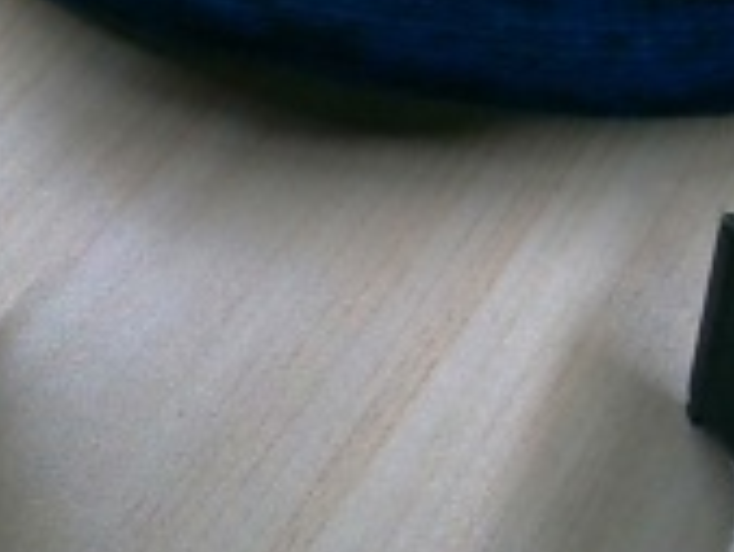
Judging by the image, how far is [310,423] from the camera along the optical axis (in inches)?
4.32

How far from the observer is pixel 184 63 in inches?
4.99

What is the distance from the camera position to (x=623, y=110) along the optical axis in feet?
0.396

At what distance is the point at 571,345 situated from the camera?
118 millimetres

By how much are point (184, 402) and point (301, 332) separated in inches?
0.64

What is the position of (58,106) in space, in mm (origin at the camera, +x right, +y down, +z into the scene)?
(-42, -23, 121)

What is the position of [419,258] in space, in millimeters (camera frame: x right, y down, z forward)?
(6, -2, 120)

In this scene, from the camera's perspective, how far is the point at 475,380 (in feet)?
0.376

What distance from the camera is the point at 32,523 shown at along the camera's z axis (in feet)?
0.331

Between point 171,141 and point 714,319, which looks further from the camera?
point 171,141

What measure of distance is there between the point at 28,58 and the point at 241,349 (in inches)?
2.01

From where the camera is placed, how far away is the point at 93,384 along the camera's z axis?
4.25 inches

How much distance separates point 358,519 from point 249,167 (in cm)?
4.6

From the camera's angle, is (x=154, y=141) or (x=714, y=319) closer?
(x=714, y=319)

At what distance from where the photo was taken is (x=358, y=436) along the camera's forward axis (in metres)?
0.110

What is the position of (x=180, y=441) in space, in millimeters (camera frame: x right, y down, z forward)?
(-21, 19, 107)

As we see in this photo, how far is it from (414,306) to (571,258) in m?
0.021

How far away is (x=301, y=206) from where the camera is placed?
4.74 inches

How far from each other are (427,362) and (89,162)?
1.96 inches
